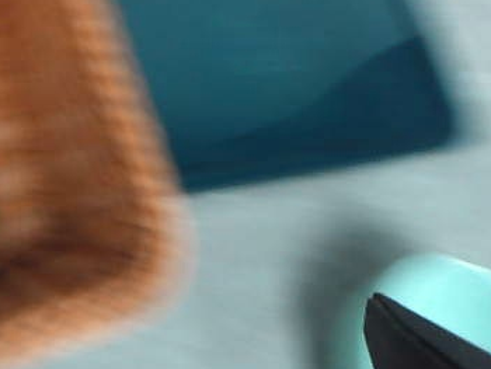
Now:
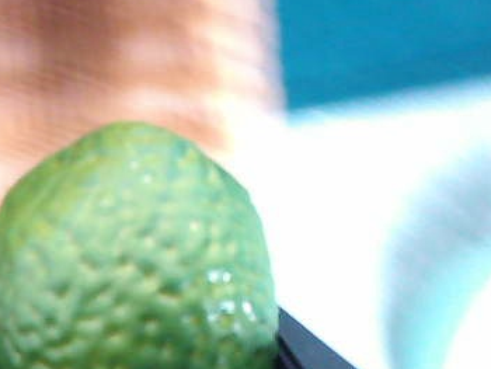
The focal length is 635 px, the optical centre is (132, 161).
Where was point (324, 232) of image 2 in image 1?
[250, 290]
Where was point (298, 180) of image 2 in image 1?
[220, 246]
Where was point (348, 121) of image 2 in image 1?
[251, 200]
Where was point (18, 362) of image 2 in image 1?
moved
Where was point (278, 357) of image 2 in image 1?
on the gripper
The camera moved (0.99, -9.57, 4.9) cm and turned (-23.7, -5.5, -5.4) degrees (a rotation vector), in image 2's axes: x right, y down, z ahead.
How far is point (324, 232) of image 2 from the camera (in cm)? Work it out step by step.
In image 1: (250, 290)
Lens distortion: small
Corrected for the turn = (250, 290) rotated by (23.7, 5.5, 5.4) degrees = (315, 38)
Disparity in y = 38 - 232 = -194 px
Pixels from centre = 38 - 161 = -123 px
Depth = (focal length · move down - pixels from centre · move ahead) / disparity = (635 · (-9.57) - (-123) · 4.9) / (-194) = (-6076.95 - (-602.7)) / (-194) = -5474.25 / (-194) = 28.2 cm
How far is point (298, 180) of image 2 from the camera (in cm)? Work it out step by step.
In image 1: (220, 246)
Lens distortion: small
Corrected for the turn = (220, 246) rotated by (23.7, 5.5, 5.4) degrees = (291, -11)
Disparity in y = -11 - 180 = -191 px
Pixels from centre = -11 - 161 = -172 px
Depth = (focal length · move down - pixels from centre · move ahead) / disparity = (635 · (-9.57) - (-172) · 4.9) / (-191) = (-6076.95 - (-842.8)) / (-191) = -5234.15 / (-191) = 27.4 cm
